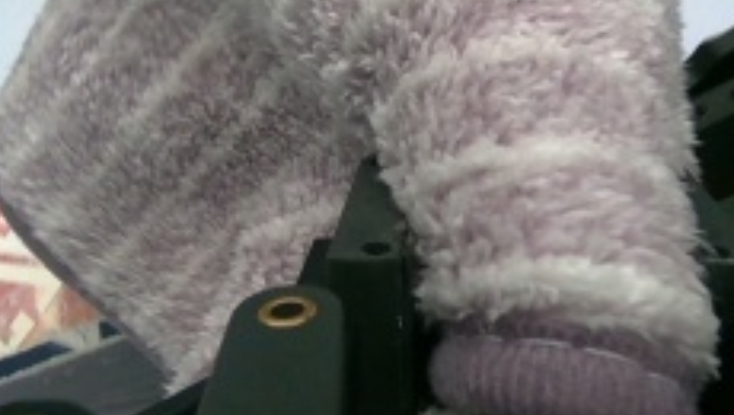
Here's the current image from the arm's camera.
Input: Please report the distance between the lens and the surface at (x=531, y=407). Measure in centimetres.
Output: 6.8
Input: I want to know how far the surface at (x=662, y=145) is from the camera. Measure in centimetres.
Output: 7.7
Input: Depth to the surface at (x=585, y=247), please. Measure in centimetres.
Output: 6.9
